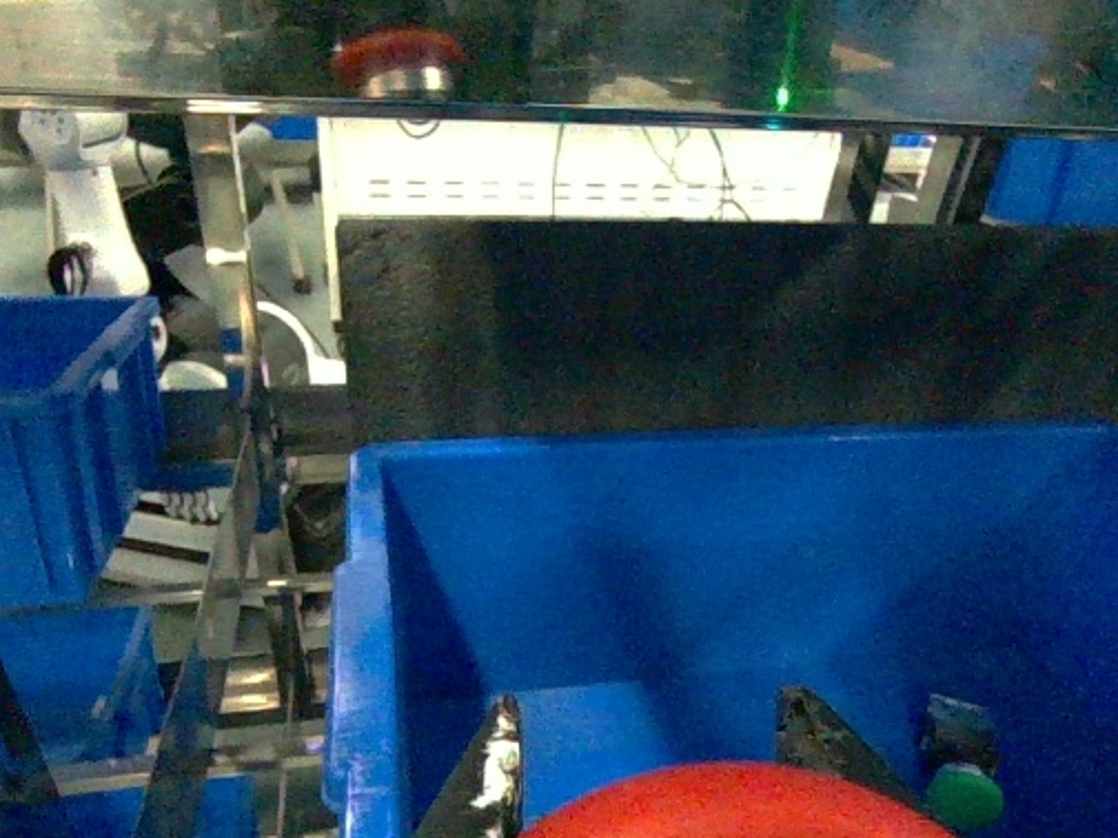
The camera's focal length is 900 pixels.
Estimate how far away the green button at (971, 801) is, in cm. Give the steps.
Real size: about 3.9 cm
Opposite edges: (930, 781), (1000, 815)
Apparent size = sqrt((1000 - 930)^2 + (815 - 781)^2) = 78 px
Depth = focal length * real size / apparent size = 900 * 3.9 / 78 = 45.0 cm
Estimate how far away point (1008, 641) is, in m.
0.613
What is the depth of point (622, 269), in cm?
46.2
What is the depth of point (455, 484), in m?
0.474
